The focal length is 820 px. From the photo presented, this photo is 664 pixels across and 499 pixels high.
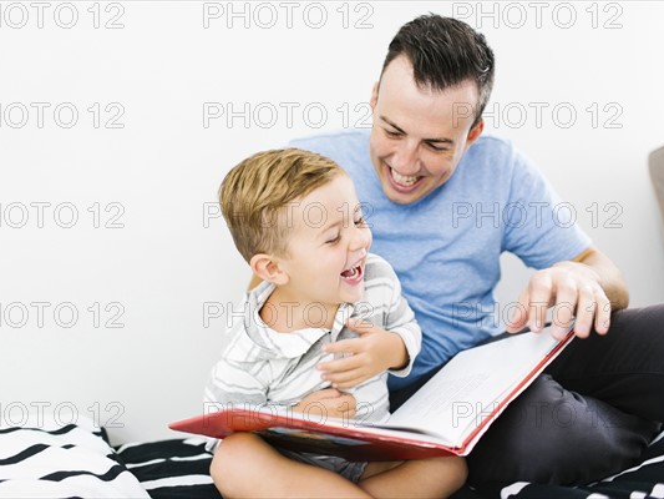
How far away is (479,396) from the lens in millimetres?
1059

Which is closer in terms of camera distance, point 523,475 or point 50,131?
point 523,475

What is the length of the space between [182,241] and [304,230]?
22.4 inches

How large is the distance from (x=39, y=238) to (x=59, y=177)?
0.13 meters

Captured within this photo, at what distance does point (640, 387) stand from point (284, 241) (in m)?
0.59

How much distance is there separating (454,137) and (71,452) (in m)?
0.80

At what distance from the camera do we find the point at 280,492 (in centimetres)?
106

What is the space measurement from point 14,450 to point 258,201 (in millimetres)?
564

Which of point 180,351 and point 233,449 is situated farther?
point 180,351

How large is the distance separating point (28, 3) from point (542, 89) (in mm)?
1091

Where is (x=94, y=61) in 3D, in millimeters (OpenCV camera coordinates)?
(-467, -368, 1600)

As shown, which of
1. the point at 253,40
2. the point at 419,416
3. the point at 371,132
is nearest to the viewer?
the point at 419,416

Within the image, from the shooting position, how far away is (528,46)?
181 centimetres

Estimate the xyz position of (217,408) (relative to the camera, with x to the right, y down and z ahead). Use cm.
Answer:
(-16, 22, 112)

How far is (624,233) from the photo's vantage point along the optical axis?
1916 mm

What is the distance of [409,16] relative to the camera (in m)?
1.73

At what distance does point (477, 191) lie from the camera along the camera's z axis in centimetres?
147

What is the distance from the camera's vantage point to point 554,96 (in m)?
1.83

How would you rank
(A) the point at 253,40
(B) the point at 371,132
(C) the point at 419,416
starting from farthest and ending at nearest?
(A) the point at 253,40 > (B) the point at 371,132 > (C) the point at 419,416

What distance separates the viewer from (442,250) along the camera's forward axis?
1.46 meters

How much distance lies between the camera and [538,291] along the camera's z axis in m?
1.20

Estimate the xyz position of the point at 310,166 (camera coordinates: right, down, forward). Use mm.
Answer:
(-30, -118, 1159)
